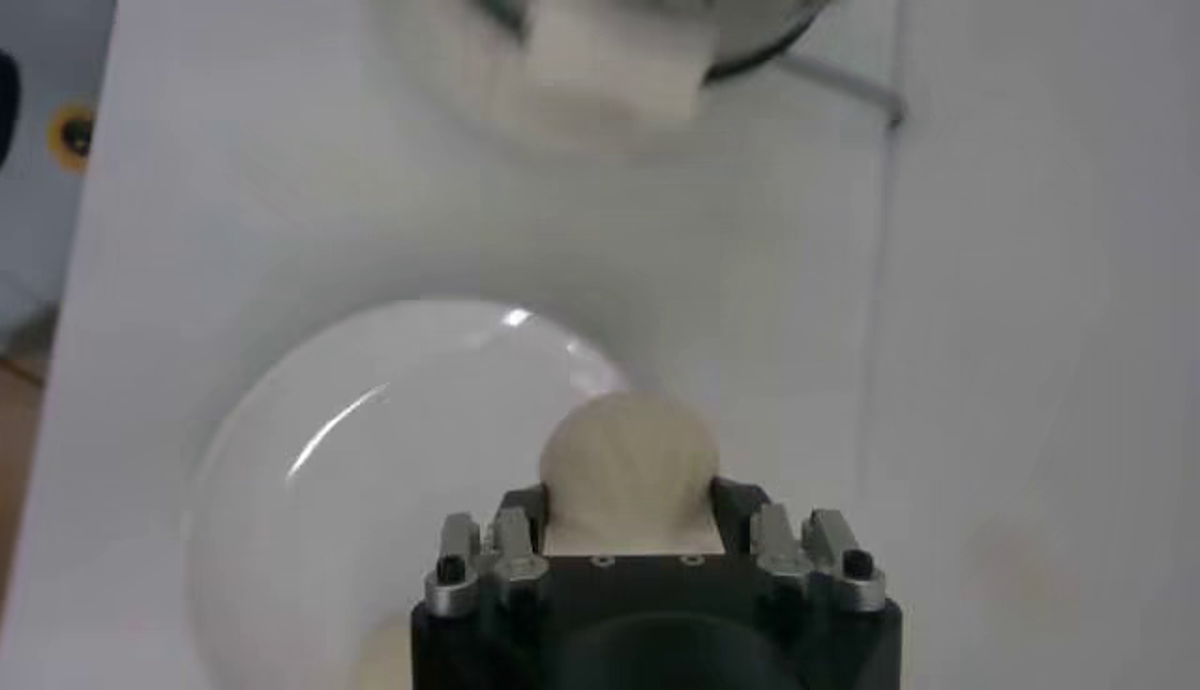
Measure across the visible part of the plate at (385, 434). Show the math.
Real size ≈ 27.7 cm
Edges: (199, 647), (512, 307)
Size in pixels = sqrt((512 - 199)^2 + (647 - 307)^2) = 462 px
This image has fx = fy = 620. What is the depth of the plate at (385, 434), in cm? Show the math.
Depth = focal length * real size / size in pixels = 620 * 27.7 / 462 = 37.2 cm
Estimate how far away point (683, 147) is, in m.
0.483
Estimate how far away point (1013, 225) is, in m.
0.594
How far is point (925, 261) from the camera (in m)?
0.551
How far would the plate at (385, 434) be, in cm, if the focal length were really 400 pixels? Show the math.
Depth = focal length * real size / size in pixels = 400 * 27.7 / 462 = 24.0 cm
